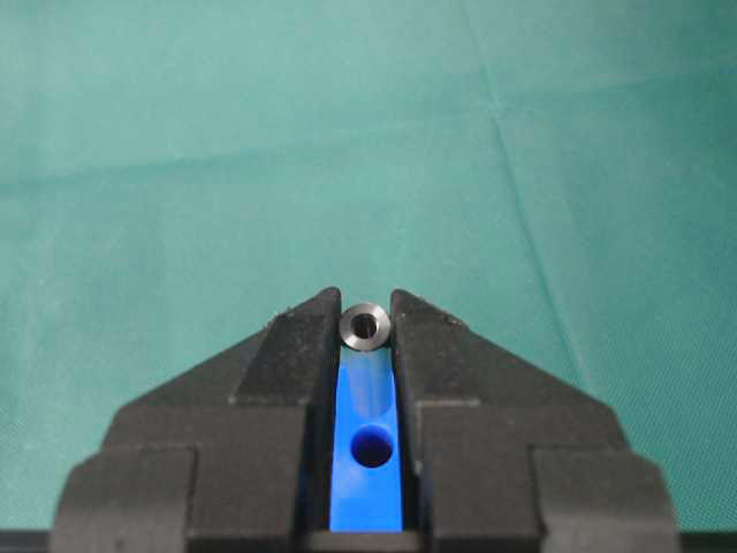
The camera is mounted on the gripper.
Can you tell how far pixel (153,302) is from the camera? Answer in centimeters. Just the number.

31.2

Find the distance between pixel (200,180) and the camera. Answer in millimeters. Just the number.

341

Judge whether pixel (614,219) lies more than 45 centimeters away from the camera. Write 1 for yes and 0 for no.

0

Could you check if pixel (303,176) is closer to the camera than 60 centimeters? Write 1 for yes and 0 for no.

1

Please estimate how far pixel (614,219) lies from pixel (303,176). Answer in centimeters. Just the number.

13.8

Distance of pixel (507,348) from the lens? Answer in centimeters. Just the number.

29.7

